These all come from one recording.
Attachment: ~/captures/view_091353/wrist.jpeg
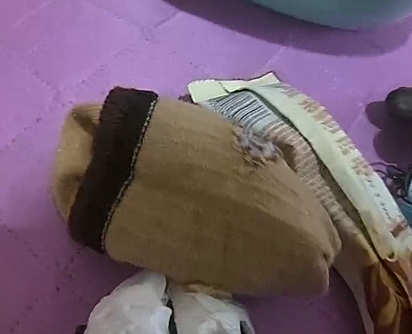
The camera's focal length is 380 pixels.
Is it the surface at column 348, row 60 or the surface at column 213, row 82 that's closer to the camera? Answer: The surface at column 213, row 82.
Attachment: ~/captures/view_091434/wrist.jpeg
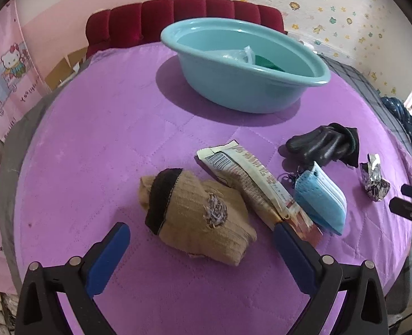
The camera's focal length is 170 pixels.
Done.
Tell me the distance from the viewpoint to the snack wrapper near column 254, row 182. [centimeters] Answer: 15.3 centimetres.
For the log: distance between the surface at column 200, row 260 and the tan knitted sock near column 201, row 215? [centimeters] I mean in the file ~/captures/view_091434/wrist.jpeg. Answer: 5.5 centimetres.
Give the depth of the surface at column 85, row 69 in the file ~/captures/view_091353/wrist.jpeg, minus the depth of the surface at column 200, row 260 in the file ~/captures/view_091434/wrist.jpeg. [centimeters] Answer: 3.4 centimetres.
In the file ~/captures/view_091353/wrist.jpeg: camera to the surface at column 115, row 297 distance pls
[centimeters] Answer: 10.2 centimetres.
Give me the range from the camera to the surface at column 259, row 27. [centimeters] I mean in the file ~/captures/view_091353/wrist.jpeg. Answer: 21.8 centimetres.
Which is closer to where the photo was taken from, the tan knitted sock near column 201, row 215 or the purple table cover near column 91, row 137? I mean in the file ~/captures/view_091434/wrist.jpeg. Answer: The tan knitted sock.
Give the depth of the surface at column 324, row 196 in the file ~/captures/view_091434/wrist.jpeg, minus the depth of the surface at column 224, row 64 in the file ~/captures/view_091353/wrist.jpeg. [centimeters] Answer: -5.6 centimetres.
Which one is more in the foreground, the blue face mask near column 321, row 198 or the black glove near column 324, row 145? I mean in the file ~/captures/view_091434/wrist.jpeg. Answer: The blue face mask.
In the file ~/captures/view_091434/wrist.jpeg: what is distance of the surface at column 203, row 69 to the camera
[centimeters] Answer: 17.5 centimetres.
